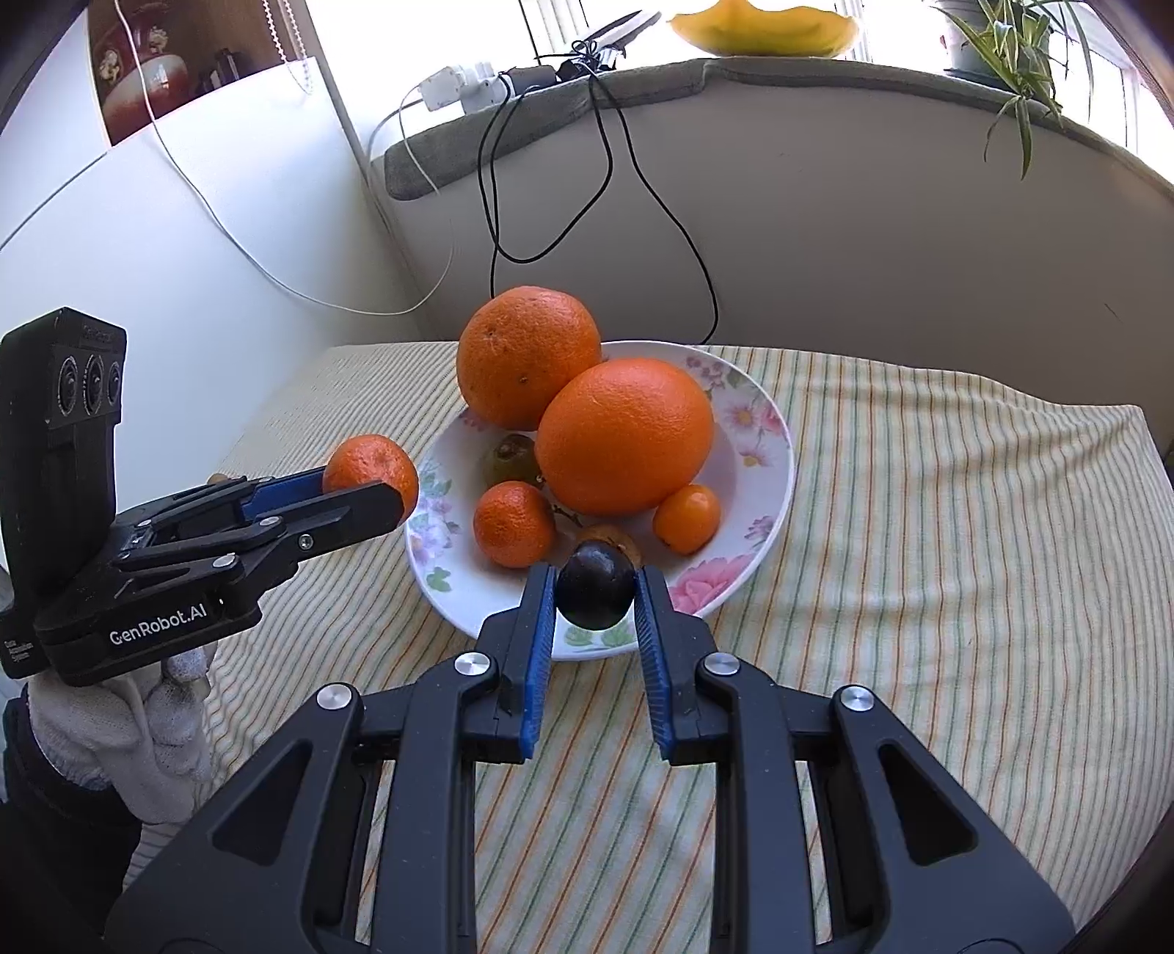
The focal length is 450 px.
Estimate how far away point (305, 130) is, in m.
0.359
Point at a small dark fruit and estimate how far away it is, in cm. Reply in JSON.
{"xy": [596, 581], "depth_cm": 10.3}
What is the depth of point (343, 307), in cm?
49.0
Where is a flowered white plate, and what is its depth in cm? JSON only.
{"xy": [748, 468], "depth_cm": 17.9}
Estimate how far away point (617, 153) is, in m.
0.353
